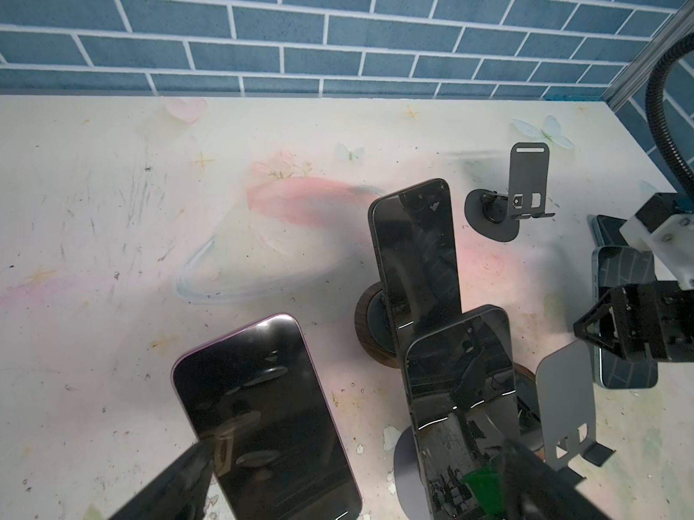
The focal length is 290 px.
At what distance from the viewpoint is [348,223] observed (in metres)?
0.376

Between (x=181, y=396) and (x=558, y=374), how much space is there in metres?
0.255

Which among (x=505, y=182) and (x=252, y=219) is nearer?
(x=252, y=219)

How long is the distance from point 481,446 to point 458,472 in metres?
0.021

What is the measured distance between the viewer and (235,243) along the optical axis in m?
0.339

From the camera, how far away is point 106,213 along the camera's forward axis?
33.3cm

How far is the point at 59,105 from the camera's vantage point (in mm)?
395

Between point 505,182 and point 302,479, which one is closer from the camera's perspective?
point 302,479

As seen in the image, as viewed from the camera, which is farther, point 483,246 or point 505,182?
point 505,182

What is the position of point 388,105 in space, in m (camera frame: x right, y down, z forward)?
(0.068, -0.235, 0.502)

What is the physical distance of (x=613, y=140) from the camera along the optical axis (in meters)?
0.566

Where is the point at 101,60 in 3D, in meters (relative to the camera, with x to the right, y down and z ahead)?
(-0.326, -0.247, 0.419)

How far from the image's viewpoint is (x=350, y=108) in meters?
0.483

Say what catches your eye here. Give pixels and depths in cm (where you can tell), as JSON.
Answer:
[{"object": "blue-edged black phone", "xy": [623, 274]}, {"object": "glossy black phone", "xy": [461, 405], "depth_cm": 16.5}, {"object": "purple-edged black phone", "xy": [263, 418], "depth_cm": 16.4}]

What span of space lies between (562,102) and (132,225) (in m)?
0.758

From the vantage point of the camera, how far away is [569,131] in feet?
1.816

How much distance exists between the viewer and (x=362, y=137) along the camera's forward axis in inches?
17.95

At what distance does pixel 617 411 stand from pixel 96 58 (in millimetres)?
759
